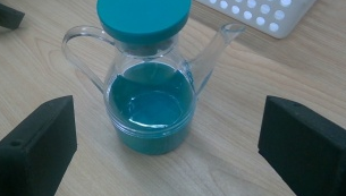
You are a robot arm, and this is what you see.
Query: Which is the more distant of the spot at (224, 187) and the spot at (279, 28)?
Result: the spot at (279, 28)
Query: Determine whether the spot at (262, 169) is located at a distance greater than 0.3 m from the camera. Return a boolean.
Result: false
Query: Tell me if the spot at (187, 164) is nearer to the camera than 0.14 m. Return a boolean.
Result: false
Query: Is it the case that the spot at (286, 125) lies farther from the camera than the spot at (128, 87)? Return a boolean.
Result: false
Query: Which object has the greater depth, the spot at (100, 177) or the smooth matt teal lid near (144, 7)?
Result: the spot at (100, 177)
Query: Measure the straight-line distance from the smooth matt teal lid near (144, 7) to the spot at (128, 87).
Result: 0.048 m
